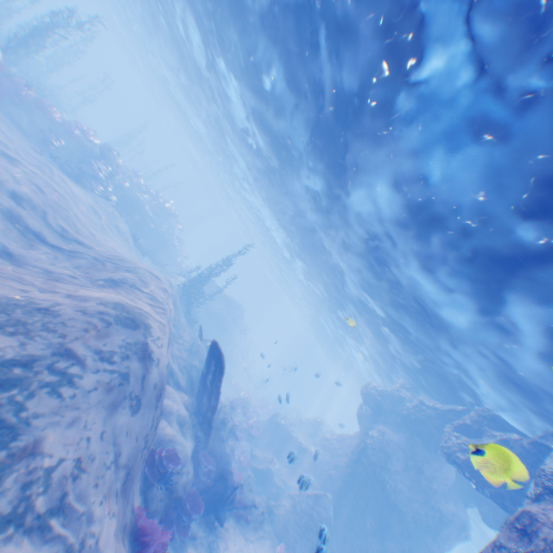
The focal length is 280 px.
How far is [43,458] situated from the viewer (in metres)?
4.25

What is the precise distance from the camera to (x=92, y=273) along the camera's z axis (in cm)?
1006

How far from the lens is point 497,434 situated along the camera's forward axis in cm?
1226

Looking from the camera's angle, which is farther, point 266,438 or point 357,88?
point 266,438

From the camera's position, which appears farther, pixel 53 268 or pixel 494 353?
pixel 494 353

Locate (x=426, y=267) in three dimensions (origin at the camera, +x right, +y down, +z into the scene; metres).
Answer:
(6.20, -0.38, 11.43)

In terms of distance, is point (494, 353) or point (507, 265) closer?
point (507, 265)

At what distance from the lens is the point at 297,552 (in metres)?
14.8

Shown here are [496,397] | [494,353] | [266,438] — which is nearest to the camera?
[494,353]

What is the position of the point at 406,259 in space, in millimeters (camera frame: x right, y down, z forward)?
(5805, -752, 12344)

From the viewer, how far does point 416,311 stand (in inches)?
561

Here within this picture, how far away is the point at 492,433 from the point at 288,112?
17833 millimetres

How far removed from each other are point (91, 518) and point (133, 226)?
2623 centimetres

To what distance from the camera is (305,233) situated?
2269 cm

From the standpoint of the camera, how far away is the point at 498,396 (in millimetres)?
12367

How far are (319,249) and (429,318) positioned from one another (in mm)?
10215

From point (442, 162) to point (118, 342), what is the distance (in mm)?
9825

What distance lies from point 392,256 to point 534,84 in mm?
8365

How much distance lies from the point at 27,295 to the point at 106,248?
26.8 feet

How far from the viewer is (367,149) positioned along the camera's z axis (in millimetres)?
10359

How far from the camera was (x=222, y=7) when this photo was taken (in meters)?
13.4

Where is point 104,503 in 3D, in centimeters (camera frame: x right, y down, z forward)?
(-320, 423, 516)

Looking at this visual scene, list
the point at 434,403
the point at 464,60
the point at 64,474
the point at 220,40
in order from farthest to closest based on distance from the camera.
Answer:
1. the point at 434,403
2. the point at 220,40
3. the point at 464,60
4. the point at 64,474
